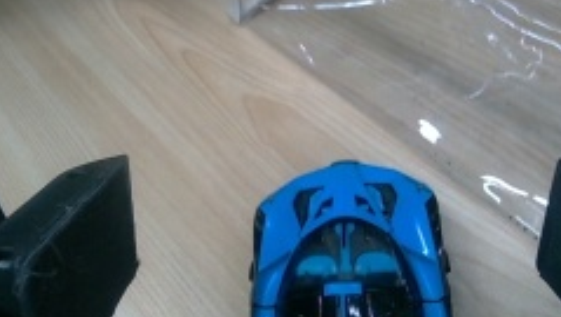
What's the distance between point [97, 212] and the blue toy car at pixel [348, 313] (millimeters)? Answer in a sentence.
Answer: That's roughly 92 mm.
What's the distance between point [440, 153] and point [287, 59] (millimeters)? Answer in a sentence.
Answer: That's roughly 99 mm.
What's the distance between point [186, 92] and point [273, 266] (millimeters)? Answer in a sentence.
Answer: That's roughly 132 mm.
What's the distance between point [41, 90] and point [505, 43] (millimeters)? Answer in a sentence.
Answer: That's roughly 258 mm.
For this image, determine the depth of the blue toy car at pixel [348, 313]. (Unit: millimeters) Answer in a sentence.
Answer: I'd estimate 149 mm.
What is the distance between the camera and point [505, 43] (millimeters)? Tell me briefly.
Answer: Around 246 mm.
